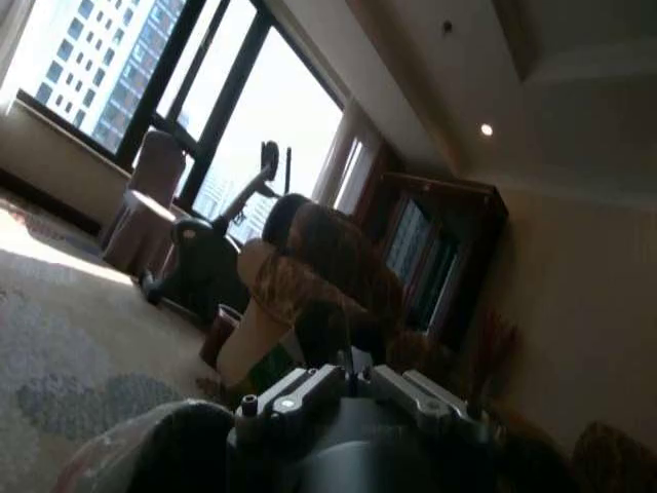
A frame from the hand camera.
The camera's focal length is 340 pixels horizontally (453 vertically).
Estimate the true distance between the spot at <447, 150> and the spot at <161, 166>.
About 2.97 m.
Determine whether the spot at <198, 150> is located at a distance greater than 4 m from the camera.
No.
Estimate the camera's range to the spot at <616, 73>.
About 2.07 m.
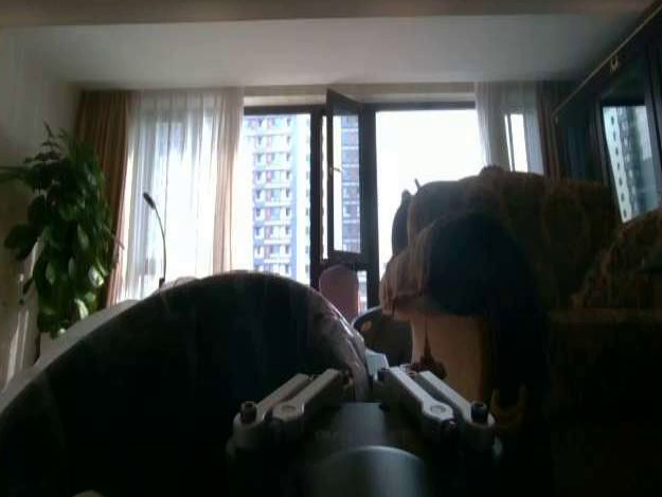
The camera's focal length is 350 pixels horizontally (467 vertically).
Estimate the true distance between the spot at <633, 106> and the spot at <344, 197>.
About 2.59 m.
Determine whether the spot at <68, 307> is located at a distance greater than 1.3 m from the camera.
Yes.
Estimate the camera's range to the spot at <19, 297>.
About 2.88 m.
